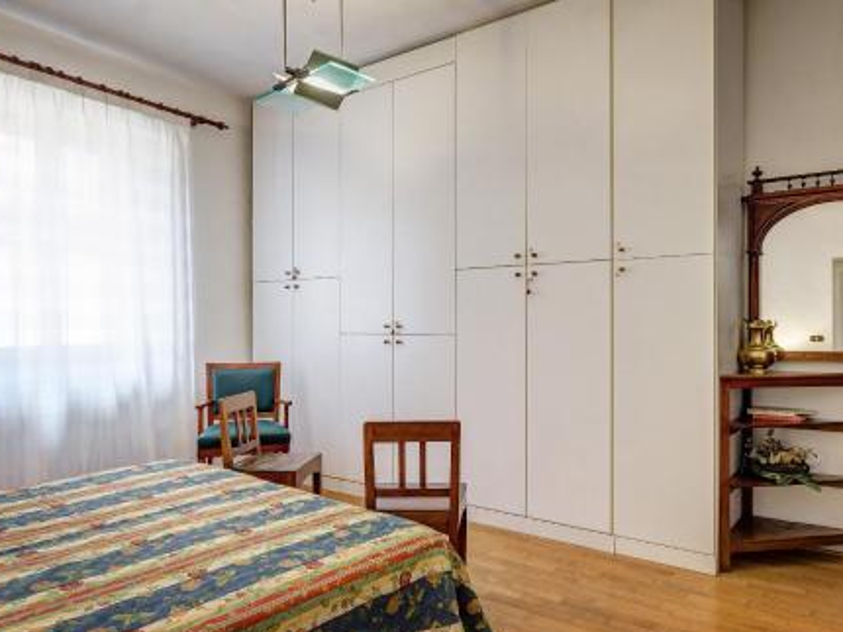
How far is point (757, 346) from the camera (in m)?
3.111
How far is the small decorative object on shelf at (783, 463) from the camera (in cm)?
302.7
